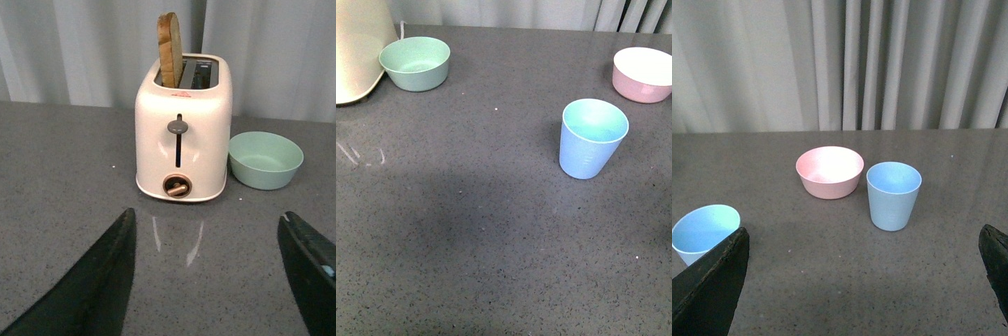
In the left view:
- In this image, how far are the gripper's fingertips from the cream toaster seen at (x=183, y=144)? Give it in mm. No need to be exact.
- 302 mm
